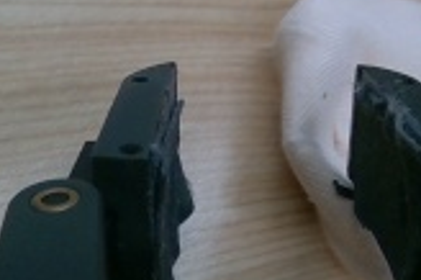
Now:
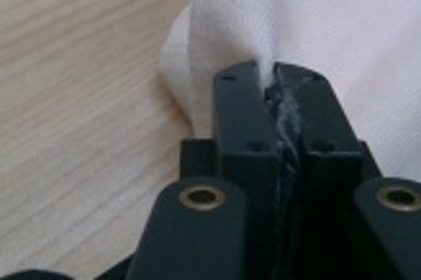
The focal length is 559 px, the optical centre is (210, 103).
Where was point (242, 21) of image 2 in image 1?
moved
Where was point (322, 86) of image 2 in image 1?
on the gripper
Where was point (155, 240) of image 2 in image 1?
on the gripper
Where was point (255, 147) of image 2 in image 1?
on the gripper
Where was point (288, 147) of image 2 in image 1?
on the gripper
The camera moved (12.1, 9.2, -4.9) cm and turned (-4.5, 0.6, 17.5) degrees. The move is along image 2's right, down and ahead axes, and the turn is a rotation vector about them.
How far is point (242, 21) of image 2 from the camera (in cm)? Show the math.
Same point in image 1: it moved, so can't triangulate
Depth by eye: about 10.3 cm
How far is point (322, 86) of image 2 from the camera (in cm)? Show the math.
Same point in image 1: it moves with the camera, so can't triangulate
Depth by eye: about 9.6 cm
